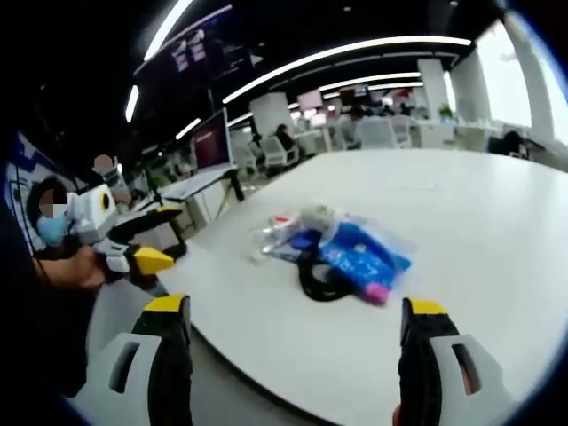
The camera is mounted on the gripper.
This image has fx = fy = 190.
- Pixel column 354, row 134 is it farther from camera than pixel column 448, row 230? Write 1 for yes and 0 for no.
- 1
- What's the distance from my viewpoint to pixel column 223, row 280?
- 35.1 cm
- Estimate the distance between the camera and pixel column 416, row 319.
- 7.1 cm
- How far from the camera would you say pixel column 231, row 335 is?
- 23.2 cm
- So which is further, pixel column 211, row 204 or pixel column 362, row 169?
- pixel column 211, row 204
- Length of the straight line joining pixel column 223, row 280 and pixel column 448, row 230?
- 47.8 cm
- Please compute the straight-line distance between pixel column 231, row 335 and pixel column 211, row 204.
- 197.2 cm
- Quick check: how far is pixel column 354, row 134 from pixel column 362, row 169?
- 203.1 cm
